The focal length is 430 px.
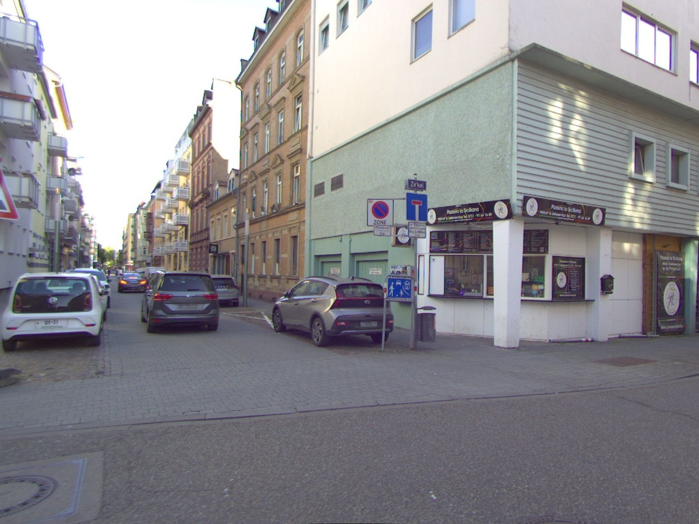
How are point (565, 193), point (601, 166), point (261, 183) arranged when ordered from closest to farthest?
1. point (565, 193)
2. point (601, 166)
3. point (261, 183)

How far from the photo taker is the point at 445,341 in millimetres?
10280

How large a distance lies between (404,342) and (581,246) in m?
5.81

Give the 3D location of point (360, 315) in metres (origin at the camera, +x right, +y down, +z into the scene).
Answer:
(0.22, 1.09, 9.19)

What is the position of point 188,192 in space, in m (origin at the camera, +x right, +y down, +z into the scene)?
(-17.11, -7.09, 46.16)

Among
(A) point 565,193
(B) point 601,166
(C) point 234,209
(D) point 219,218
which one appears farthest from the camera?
(D) point 219,218

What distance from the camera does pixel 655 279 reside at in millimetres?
12975

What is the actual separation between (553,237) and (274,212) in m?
14.8

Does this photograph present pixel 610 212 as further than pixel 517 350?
Yes

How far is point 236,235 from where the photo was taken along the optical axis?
2962cm

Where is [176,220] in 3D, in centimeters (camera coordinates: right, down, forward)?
(-1877, -436, 4699)

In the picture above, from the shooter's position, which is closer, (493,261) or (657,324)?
(493,261)

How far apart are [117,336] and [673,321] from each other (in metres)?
16.0

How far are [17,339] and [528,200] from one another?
428 inches

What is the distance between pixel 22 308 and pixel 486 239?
10419 millimetres

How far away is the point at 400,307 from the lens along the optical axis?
511 inches

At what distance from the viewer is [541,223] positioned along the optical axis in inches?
430

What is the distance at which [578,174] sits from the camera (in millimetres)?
10597

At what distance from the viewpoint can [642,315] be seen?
1291 centimetres

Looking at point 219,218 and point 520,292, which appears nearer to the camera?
point 520,292

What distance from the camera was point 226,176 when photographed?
32.8 m

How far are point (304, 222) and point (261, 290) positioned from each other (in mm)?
7095

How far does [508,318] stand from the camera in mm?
9709
